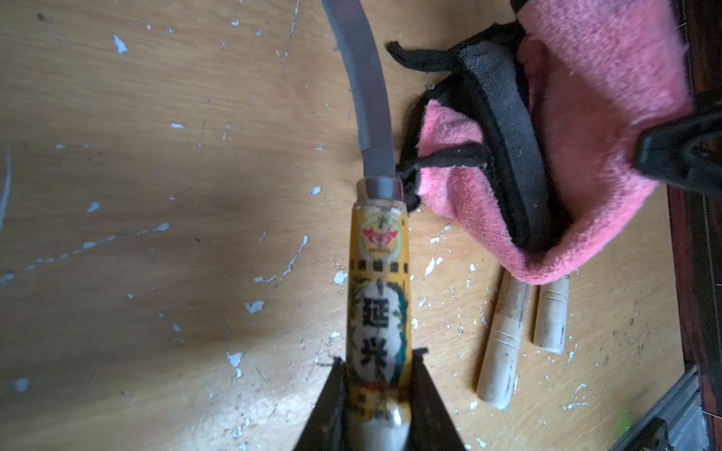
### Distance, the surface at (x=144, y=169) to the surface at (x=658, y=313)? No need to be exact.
approx. 66 cm

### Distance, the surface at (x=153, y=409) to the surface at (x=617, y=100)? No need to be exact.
approx. 25 cm

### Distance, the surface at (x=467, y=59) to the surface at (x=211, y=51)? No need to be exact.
approx. 15 cm

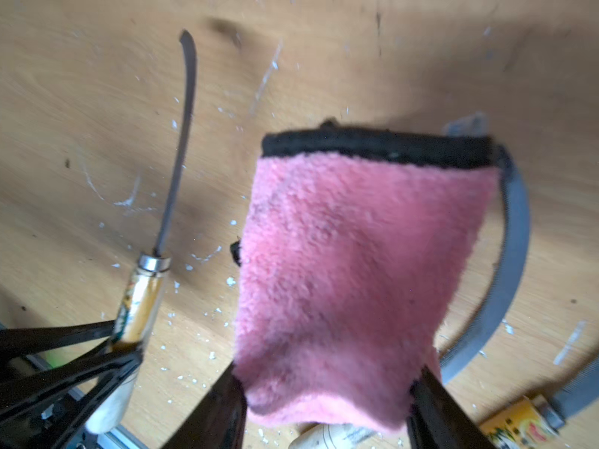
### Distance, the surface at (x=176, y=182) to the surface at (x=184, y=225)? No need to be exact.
approx. 4 cm

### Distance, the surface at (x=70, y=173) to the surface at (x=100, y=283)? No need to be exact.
approx. 13 cm

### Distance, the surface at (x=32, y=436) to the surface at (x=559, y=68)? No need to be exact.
approx. 36 cm

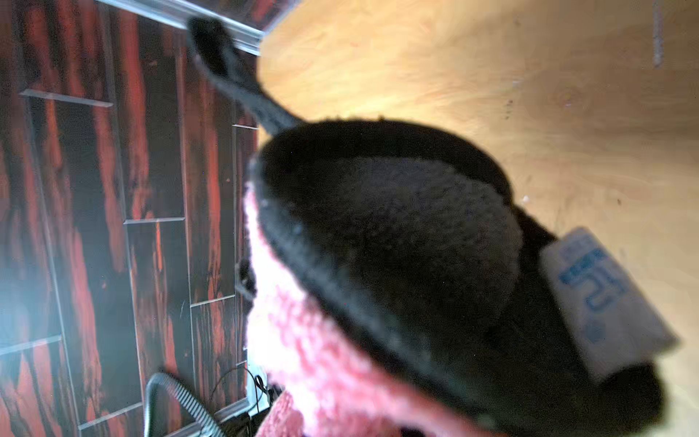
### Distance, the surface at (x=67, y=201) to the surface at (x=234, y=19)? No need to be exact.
approx. 50 cm

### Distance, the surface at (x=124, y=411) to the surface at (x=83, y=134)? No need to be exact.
approx. 63 cm

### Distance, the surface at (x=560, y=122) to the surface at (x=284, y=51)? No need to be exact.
approx. 47 cm

